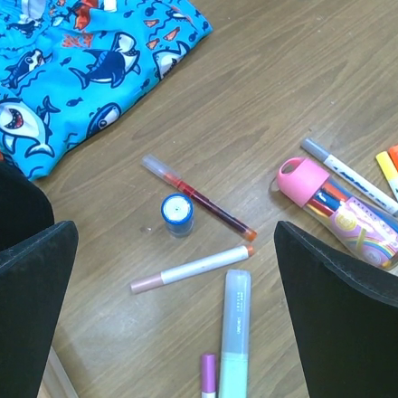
From fingertips to the pens at 192,268, what's the distance? In millimetres, please. A rough figure will do. 202
